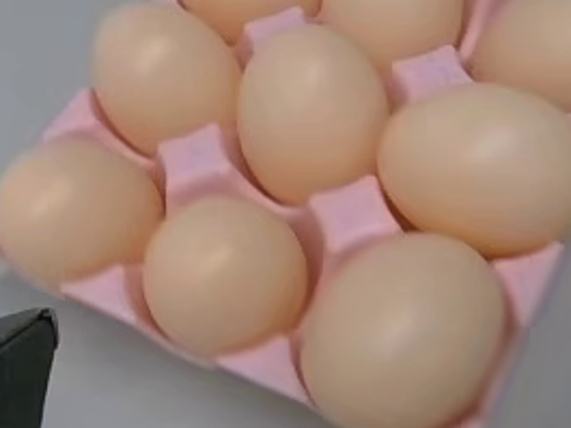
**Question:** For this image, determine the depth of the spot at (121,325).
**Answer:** 0.22 m

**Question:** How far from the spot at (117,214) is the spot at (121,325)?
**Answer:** 0.03 m

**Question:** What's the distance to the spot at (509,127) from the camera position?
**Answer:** 0.19 m

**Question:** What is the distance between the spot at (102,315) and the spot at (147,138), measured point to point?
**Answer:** 0.05 m

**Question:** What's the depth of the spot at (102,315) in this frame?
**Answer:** 0.23 m

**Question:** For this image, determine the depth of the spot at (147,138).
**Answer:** 0.23 m

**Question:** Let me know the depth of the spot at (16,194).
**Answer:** 0.20 m

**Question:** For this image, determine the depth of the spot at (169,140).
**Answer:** 0.22 m

